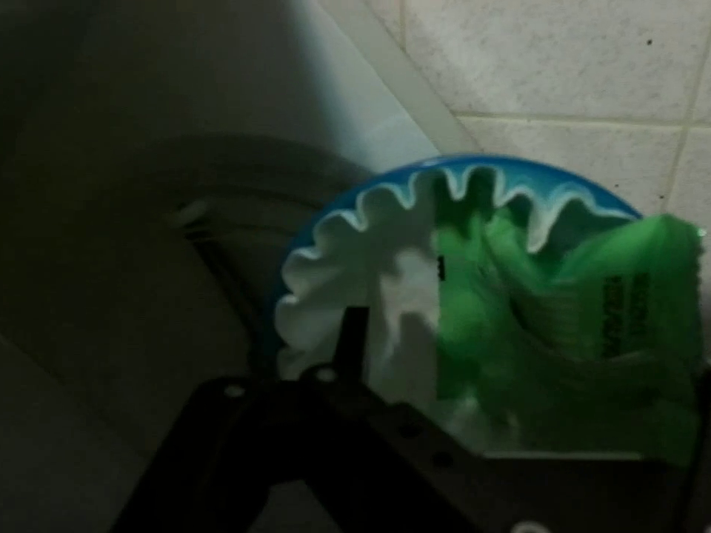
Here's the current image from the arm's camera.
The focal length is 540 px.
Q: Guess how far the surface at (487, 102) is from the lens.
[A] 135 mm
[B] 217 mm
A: [B] 217 mm
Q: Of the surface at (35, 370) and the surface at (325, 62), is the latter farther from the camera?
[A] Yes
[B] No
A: [B] No
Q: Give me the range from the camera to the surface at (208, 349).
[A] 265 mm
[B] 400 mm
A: [A] 265 mm
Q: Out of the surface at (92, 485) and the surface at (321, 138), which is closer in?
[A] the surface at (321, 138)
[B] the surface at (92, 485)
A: [A] the surface at (321, 138)
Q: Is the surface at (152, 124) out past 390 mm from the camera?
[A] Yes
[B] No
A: [B] No
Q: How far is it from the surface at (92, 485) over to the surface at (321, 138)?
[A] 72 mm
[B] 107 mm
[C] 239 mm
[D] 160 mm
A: [C] 239 mm
